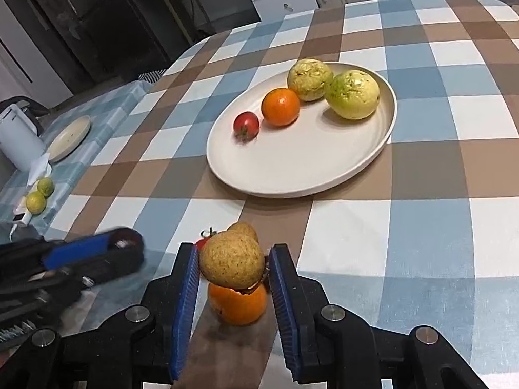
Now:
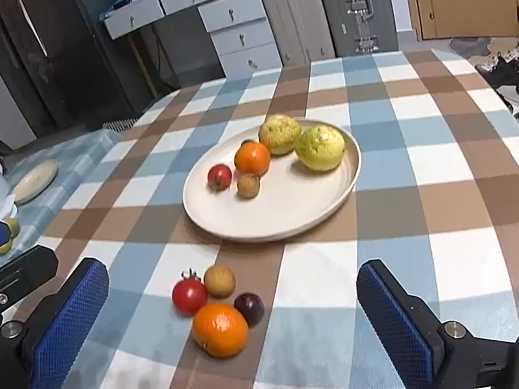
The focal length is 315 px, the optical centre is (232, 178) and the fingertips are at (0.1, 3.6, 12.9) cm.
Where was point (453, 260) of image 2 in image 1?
[493, 231]
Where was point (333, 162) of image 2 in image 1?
[366, 110]
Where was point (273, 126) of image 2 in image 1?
[301, 71]
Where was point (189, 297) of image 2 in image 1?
[208, 258]
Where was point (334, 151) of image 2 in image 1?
[368, 98]
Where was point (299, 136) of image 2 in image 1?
[329, 81]
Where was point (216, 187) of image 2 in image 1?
[242, 137]
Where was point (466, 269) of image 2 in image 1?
[506, 243]
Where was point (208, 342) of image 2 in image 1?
[223, 309]
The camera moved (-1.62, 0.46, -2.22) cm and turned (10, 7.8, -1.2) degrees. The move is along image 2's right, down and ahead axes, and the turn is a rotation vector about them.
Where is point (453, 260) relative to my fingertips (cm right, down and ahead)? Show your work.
In image 1: (493, 231)
Lens distortion: too large to triangulate
Depth by eye ~ 19.1 cm
Right of the camera ~ 16.9 cm
Down from the camera ~ 6.3 cm
From the fingertips = (right, down, depth) - fingertips = (16.9, 6.3, 19.1) - (0.1, 3.6, 12.9) = (16.8, 2.7, 6.2) cm
Is that point where the fingertips would close? no
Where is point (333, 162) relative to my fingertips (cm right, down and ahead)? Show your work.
In image 1: (366, 110)
Lens distortion: too large to triangulate
Depth by eye ~ 30.2 cm
Right of the camera ~ 10.0 cm
Down from the camera ~ -1.6 cm
From the fingertips = (right, down, depth) - fingertips = (10.0, -1.6, 30.2) - (0.1, 3.6, 12.9) = (9.9, -5.2, 17.3) cm
Is that point where the fingertips would close? no
